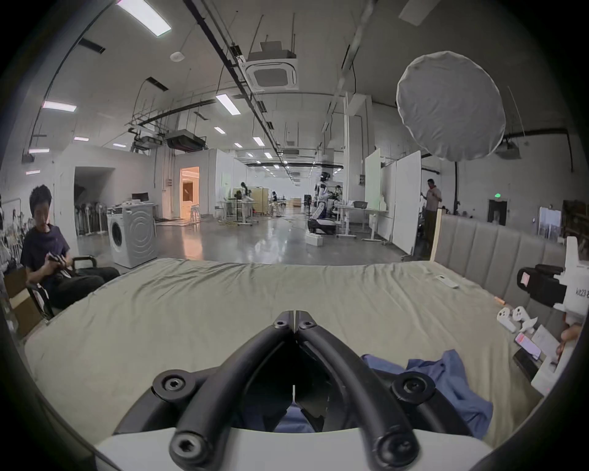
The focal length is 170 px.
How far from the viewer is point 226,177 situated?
707.0cm

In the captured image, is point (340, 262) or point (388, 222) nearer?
point (340, 262)

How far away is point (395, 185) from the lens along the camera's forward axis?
312.4cm

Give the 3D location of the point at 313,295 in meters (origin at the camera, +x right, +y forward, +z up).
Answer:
(0.077, 0.680, -0.241)

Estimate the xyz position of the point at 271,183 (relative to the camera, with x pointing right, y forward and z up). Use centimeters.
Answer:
(-103.1, 747.8, 234.3)

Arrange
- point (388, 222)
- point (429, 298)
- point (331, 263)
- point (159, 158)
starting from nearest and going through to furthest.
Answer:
point (429, 298)
point (331, 263)
point (388, 222)
point (159, 158)

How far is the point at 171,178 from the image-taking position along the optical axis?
6.120 meters

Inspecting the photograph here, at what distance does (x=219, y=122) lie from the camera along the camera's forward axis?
5970mm

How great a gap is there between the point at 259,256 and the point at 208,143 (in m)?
6.631

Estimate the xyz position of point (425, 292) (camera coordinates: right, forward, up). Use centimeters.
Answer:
(60.5, 63.3, -26.2)

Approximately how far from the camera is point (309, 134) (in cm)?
723.6

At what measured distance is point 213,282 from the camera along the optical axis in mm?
743

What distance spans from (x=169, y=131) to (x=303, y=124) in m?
5.766

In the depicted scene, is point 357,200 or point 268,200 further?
point 268,200

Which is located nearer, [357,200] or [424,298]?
[424,298]

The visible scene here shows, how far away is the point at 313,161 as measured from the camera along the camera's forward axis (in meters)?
7.590

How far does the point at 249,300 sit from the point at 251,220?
5599mm

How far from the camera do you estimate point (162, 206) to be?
18.870 ft

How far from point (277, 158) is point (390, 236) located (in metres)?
6.219

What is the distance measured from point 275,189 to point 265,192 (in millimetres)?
515

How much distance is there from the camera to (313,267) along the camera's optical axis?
98.2 cm

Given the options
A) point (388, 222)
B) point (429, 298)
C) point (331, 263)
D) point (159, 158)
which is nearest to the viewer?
point (429, 298)

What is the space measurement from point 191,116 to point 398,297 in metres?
8.185
